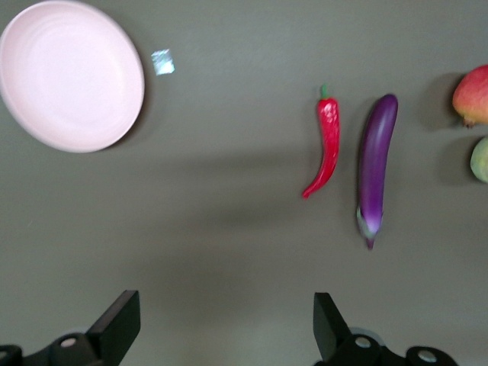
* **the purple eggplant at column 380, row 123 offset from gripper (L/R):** Right 0.204 m
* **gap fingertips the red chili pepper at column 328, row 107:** 0.343 m
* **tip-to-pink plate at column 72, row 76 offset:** Left 0.243 m, up 0.198 m and forward 0.278 m
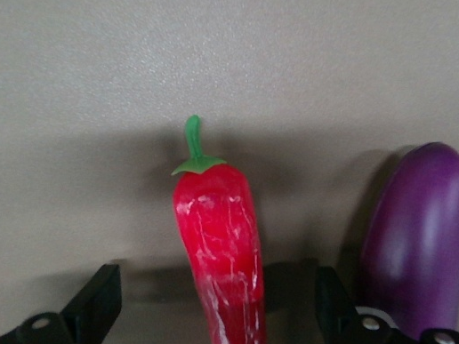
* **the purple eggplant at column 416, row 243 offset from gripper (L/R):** Right 0.076 m
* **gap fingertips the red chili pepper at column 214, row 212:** 0.056 m
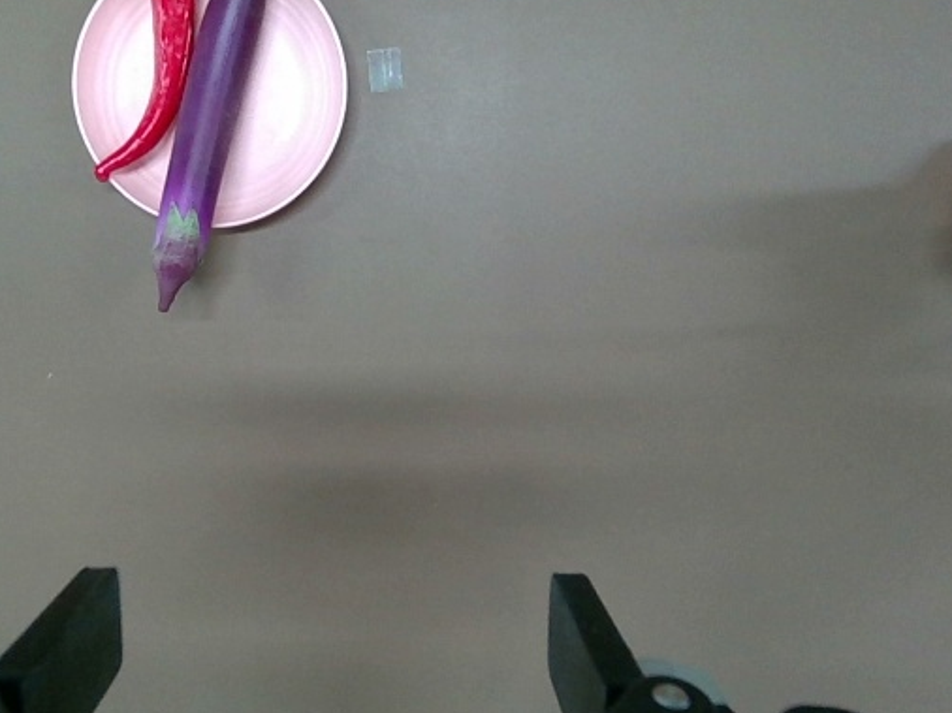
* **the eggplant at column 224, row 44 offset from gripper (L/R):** Left 0.099 m
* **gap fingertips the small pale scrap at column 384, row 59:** 0.446 m
